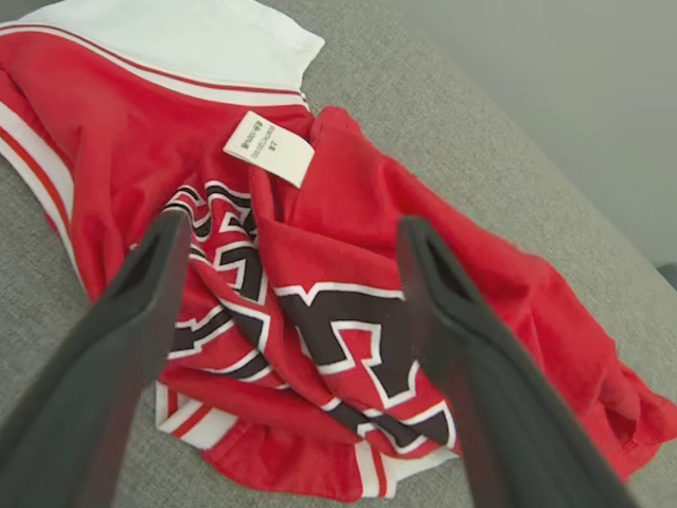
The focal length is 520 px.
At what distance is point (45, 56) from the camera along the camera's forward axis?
0.571ft

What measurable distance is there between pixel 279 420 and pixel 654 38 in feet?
1.61

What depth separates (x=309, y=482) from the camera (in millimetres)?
182

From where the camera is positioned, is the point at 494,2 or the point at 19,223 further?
the point at 494,2

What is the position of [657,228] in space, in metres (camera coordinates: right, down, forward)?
(0.385, -0.032, 0.669)

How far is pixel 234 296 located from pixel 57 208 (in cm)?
7.1

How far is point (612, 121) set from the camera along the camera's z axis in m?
0.56

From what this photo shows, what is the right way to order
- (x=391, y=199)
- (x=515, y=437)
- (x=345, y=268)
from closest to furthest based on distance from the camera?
(x=515, y=437)
(x=345, y=268)
(x=391, y=199)

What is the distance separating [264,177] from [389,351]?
70mm

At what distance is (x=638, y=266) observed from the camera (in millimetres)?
376

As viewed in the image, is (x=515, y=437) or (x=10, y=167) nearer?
(x=515, y=437)

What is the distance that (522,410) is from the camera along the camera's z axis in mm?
74

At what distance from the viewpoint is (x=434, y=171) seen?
289 millimetres

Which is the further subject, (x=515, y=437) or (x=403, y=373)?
(x=403, y=373)

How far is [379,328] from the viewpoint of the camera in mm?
168

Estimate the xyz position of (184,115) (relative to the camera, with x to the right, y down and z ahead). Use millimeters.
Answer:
(-59, -54, 191)

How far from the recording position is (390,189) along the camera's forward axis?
0.18 meters

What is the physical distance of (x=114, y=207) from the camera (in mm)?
161

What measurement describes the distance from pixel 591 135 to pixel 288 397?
0.54 m

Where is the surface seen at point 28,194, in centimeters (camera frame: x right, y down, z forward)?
(-10.9, -2.0, 16.9)

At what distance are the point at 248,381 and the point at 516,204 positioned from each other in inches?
8.63

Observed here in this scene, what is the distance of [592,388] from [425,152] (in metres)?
0.14

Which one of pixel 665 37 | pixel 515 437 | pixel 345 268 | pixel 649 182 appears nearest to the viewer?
pixel 515 437
